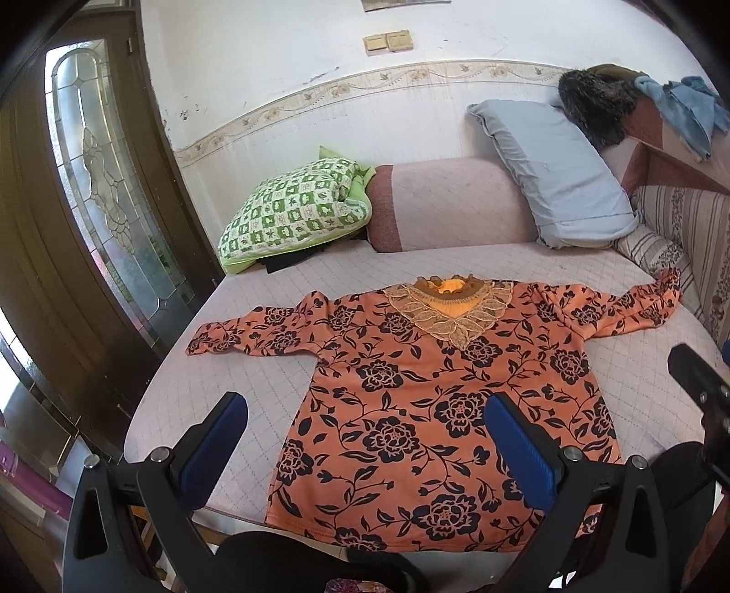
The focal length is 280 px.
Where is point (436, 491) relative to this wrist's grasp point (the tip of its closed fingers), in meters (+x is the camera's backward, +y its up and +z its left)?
(-0.162, -0.187, -0.091)

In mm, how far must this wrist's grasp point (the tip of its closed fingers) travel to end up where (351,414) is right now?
303

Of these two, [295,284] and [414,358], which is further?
[295,284]

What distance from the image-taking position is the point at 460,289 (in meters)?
0.589

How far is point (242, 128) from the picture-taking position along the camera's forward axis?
94.8 cm

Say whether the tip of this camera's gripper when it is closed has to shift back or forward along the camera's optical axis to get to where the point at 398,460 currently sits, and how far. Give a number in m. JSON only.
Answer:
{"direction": "forward", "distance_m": 0.203}

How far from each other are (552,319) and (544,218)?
0.312 metres

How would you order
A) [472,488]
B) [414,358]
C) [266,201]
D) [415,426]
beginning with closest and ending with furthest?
[472,488], [415,426], [414,358], [266,201]

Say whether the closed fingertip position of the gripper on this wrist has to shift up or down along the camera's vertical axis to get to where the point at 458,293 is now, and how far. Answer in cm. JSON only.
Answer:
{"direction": "up", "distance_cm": 7.7}

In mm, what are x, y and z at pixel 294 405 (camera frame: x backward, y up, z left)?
(-451, -156, 117)

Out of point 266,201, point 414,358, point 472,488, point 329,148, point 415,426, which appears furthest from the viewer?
point 329,148

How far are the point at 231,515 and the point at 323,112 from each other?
4.036 ft

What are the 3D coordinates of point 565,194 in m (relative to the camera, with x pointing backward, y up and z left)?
(-0.554, 0.316, -0.536)

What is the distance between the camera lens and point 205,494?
0.066 metres

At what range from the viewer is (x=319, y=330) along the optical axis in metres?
0.559

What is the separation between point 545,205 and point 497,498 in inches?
26.44

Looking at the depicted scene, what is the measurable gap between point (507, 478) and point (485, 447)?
2.17 inches

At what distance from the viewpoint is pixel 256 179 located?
110.0cm

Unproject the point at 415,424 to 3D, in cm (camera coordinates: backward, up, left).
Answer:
(-37.1, -15.7, -7.3)

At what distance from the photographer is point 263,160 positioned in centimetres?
103.7

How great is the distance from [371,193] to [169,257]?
0.924 m

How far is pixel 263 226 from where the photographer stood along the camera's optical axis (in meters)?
0.772

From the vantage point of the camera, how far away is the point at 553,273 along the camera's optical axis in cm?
57.8

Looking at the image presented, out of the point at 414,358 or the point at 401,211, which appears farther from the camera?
the point at 401,211

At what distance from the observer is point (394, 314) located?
0.580 metres

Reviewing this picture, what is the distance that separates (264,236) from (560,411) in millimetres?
832
